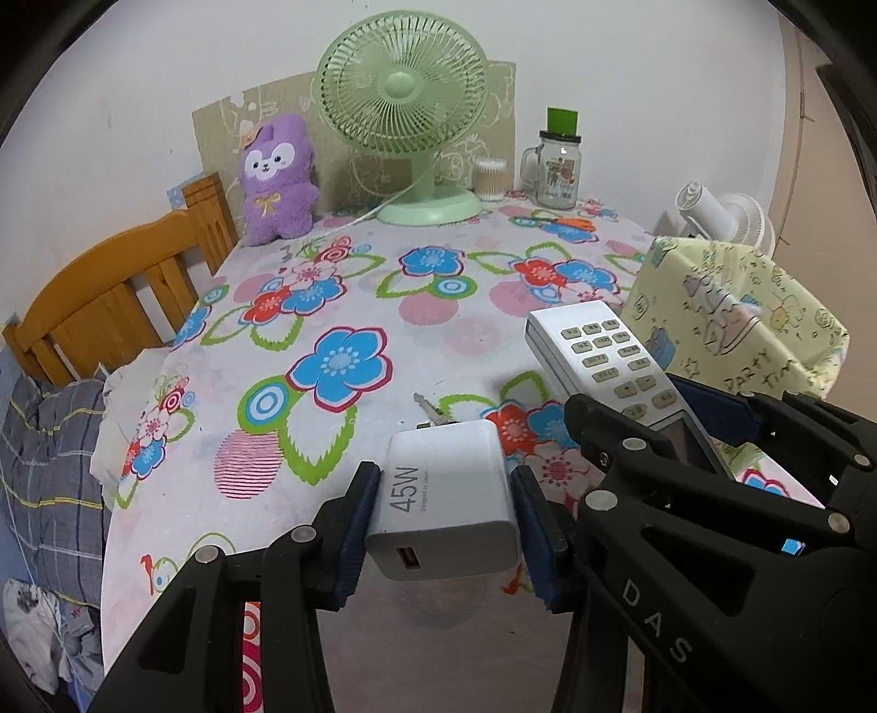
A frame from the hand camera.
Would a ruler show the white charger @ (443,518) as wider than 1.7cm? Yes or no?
Yes

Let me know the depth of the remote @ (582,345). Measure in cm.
13.0cm

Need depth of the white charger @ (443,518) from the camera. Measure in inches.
3.6in

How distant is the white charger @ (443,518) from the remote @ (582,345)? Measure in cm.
8.9cm

